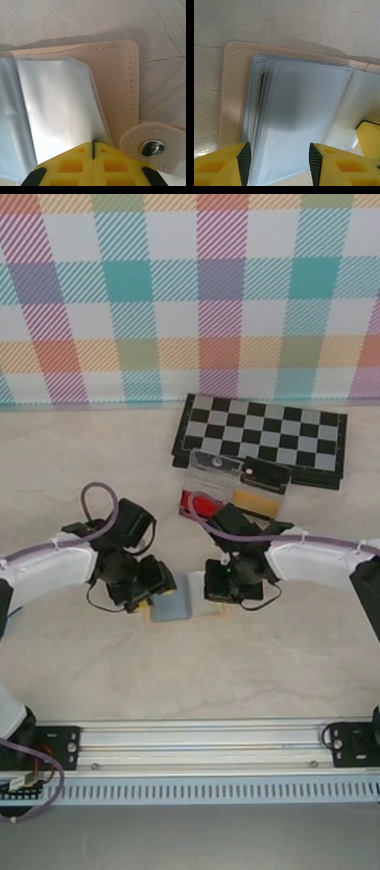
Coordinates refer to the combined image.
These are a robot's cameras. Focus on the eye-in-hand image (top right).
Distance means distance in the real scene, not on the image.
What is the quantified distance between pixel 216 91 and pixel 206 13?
3.8 centimetres

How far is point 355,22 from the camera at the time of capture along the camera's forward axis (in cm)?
10.1

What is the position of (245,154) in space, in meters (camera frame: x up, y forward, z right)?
(-0.032, 0.078, -0.022)

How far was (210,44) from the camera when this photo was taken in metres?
0.068

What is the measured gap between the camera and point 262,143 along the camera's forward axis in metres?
0.103

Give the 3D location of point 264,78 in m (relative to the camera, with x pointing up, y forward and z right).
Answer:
(0.008, 0.085, -0.012)

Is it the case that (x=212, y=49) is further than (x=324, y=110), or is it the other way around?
(x=324, y=110)

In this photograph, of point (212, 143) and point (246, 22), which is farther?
point (212, 143)

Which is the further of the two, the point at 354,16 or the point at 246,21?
the point at 354,16

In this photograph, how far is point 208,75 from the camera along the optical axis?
0.074m

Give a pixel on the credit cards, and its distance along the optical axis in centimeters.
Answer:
(260, 87), 8.7 centimeters

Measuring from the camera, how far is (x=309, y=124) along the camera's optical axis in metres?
0.118

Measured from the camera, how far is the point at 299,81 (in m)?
0.095

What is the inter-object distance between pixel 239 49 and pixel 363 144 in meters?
0.136

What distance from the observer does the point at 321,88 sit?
4.20 inches

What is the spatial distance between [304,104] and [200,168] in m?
0.069

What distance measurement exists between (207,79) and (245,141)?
0.049 m

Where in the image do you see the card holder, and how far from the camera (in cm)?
(233, 101), 8.7 cm

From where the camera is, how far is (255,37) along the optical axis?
76mm
